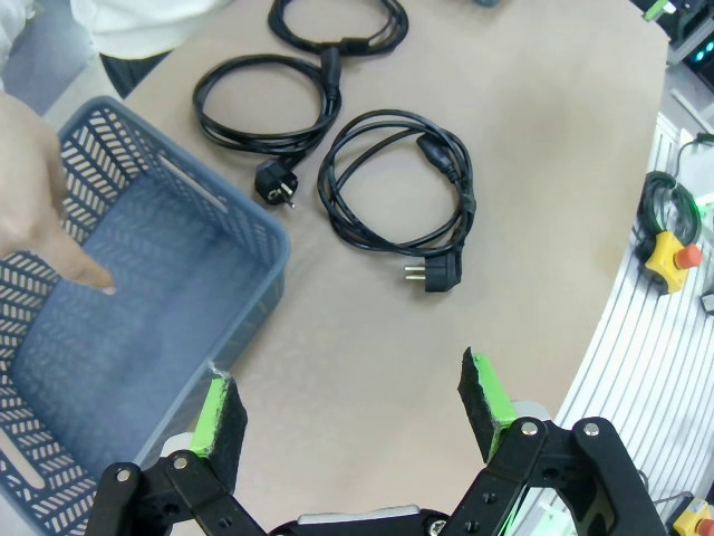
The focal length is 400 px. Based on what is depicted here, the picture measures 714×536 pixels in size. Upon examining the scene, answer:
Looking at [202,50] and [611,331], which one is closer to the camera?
[202,50]

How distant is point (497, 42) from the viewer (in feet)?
1.531

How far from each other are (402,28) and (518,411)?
47.9 cm

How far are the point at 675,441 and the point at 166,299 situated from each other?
2.672ft

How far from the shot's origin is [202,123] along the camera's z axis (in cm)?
38.7

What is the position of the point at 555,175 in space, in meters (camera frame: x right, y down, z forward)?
(0.230, -0.116, 0.429)

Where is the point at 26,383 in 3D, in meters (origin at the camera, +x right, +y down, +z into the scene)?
(-0.357, 0.117, 0.317)

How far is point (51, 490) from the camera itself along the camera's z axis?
0.237m

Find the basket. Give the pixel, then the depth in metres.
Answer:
(213, 240), 0.372 metres

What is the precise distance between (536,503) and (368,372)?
36.2cm

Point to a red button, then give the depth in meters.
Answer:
[690,257], 0.486 meters

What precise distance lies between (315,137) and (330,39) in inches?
6.10

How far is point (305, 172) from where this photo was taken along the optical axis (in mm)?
397

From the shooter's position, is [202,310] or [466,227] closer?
[202,310]

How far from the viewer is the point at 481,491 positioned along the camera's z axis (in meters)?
0.077

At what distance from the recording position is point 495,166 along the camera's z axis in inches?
16.60

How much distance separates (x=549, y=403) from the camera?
373 mm

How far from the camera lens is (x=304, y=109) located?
41.3 centimetres

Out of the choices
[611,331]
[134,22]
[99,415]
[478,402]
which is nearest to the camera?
[478,402]
